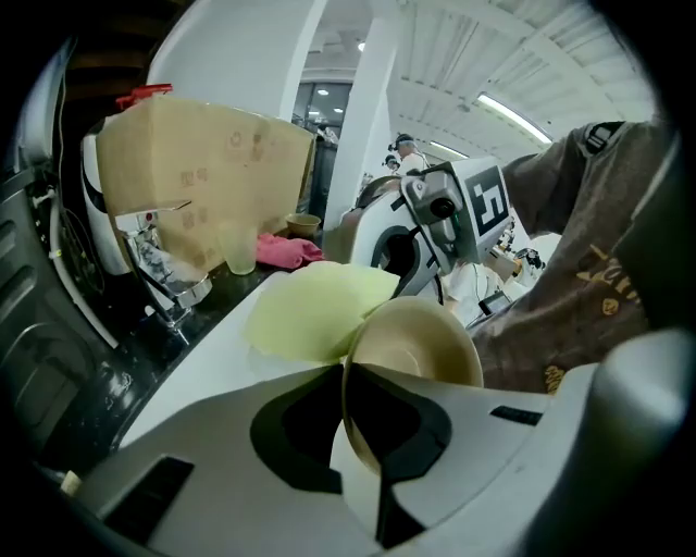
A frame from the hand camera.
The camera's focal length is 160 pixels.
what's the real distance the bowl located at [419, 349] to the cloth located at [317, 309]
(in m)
0.106 m
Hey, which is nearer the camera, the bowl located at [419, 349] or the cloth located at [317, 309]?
the cloth
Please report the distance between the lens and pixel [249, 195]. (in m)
0.340 m
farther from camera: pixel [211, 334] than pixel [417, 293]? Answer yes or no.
yes
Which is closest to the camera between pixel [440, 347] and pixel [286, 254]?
pixel [440, 347]
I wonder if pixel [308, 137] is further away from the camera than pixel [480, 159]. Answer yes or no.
yes
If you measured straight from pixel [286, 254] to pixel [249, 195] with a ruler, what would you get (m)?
0.185 m
